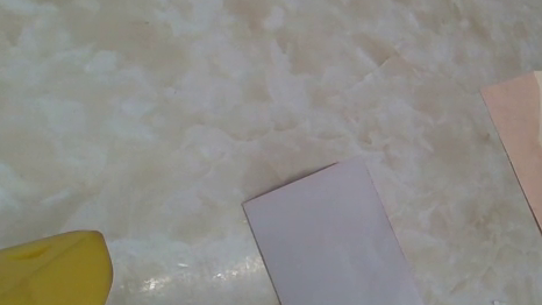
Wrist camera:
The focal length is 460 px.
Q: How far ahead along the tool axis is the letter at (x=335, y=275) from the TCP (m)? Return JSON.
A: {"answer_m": 0.162}
